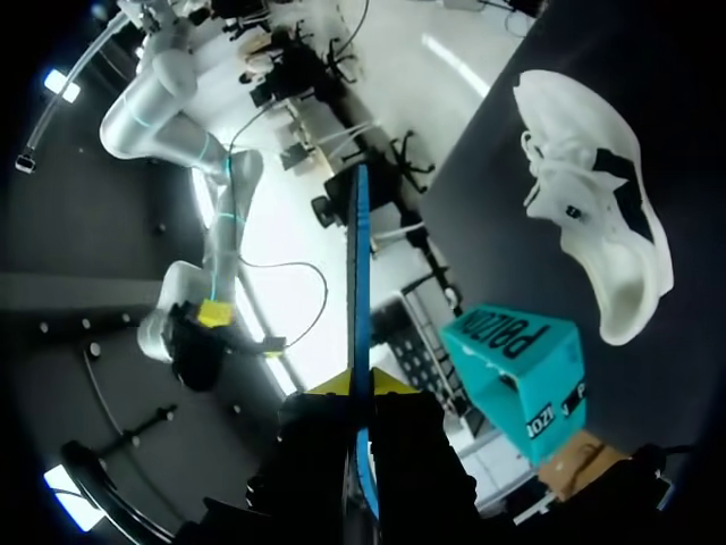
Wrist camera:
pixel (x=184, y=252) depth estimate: 277.4 centimeters.
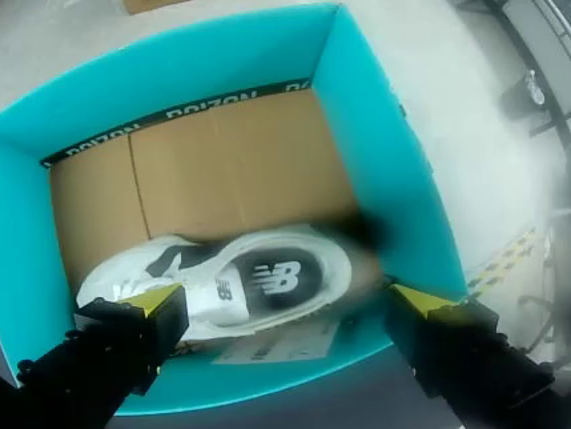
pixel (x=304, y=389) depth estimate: 31.0 centimeters.
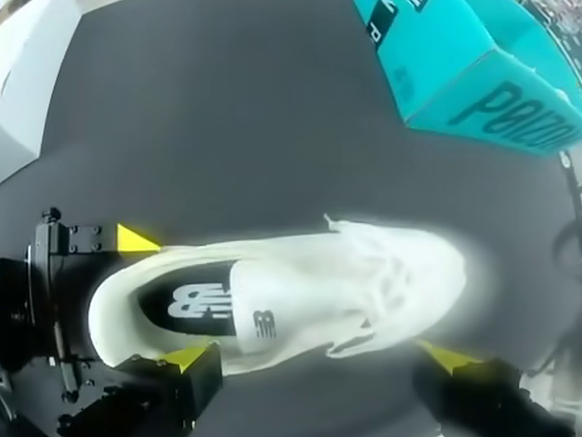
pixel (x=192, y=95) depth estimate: 25.1 centimeters.
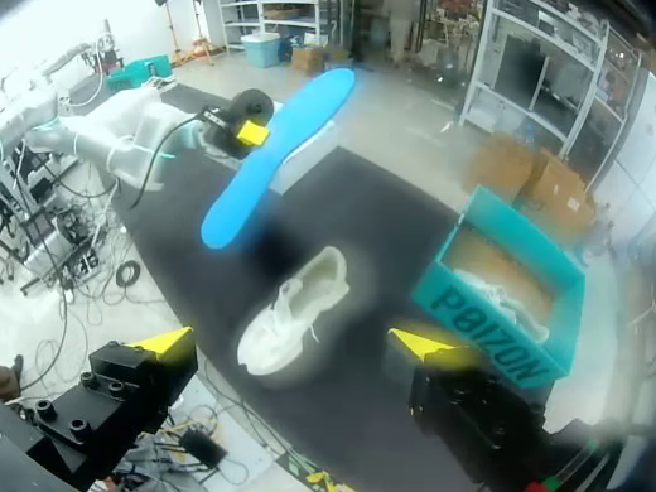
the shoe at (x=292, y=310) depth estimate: 45.3 centimeters.
